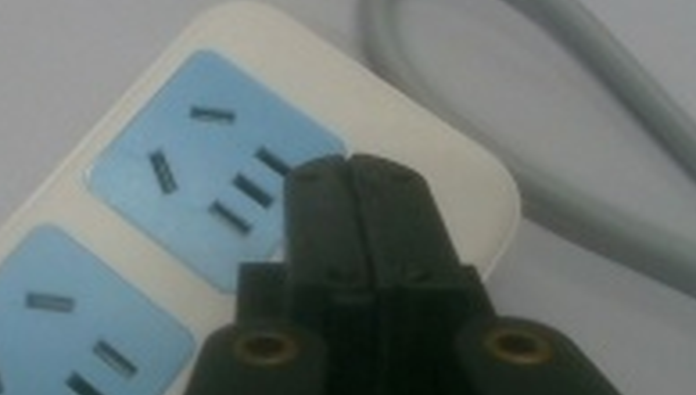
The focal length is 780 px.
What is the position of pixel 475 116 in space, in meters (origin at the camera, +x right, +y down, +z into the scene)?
(0.028, -0.018, 0.175)

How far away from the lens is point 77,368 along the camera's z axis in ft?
0.392

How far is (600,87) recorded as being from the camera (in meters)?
0.181

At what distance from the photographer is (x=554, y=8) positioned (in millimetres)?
181

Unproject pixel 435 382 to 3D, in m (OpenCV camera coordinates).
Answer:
(0.009, 0.019, 0.081)

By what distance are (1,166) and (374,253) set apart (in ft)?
0.343

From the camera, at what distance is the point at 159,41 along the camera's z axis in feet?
0.561

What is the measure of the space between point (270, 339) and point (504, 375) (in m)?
0.022

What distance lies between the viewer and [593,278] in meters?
0.167

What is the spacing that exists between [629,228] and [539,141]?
0.086ft

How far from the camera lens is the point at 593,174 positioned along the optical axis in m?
0.175

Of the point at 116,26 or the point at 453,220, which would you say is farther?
the point at 116,26

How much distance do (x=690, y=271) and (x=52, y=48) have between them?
143 millimetres

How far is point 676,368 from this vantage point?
0.164 metres

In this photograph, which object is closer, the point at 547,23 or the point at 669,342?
the point at 669,342

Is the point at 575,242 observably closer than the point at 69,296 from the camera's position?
No

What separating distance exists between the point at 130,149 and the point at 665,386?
0.115 meters

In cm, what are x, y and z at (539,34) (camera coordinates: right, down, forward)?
(4.4, -3.8, 18.4)

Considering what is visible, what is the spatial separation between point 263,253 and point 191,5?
0.073 m

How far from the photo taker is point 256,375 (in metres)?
0.069

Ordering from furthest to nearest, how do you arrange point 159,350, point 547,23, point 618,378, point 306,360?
1. point 547,23
2. point 618,378
3. point 159,350
4. point 306,360

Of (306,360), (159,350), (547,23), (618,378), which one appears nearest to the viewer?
(306,360)

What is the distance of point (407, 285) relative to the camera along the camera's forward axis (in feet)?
0.266
